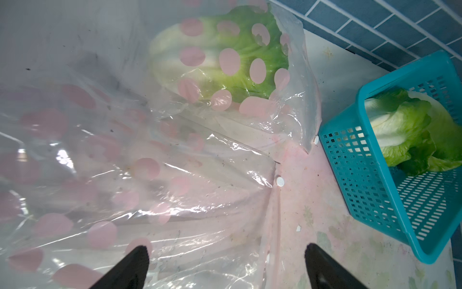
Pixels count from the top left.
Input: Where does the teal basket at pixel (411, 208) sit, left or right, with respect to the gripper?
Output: Right
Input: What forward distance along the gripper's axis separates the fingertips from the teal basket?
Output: 18.0 centimetres
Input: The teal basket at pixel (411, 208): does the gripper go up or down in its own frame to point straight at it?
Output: Down
